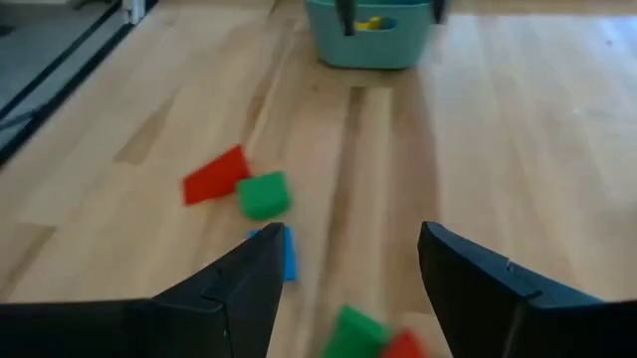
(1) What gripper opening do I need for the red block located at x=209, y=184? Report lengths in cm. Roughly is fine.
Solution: 3 centimetres
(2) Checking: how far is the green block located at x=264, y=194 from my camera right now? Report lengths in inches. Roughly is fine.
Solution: 10 inches
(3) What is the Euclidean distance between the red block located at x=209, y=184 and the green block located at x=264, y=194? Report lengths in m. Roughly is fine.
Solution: 0.05 metres
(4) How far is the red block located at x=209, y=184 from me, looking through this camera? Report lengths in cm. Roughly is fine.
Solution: 27 centimetres
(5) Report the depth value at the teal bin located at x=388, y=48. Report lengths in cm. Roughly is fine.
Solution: 34 centimetres
